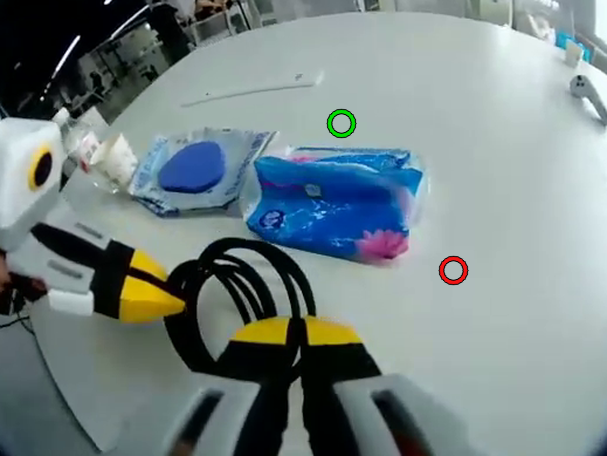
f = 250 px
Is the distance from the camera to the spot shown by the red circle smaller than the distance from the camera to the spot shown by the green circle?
yes
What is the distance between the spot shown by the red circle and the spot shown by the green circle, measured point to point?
19.9 cm
